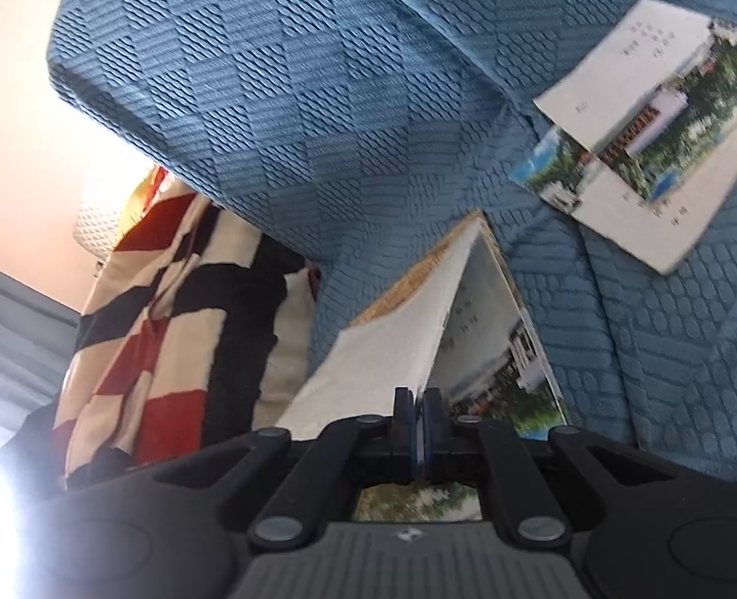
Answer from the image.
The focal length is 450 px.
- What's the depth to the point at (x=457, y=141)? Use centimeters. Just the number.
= 44.5
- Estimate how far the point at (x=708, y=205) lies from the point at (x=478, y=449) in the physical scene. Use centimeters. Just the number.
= 22.3
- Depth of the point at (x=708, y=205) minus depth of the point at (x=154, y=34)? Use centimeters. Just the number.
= -18.4
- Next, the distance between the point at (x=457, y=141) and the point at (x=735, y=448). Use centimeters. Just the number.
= 38.9
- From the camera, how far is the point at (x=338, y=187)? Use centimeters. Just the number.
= 52.6
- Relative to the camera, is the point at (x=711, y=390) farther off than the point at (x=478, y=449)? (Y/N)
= Y
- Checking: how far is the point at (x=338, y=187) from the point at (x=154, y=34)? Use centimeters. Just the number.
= 28.8
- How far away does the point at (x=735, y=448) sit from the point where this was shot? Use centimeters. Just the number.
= 14.4
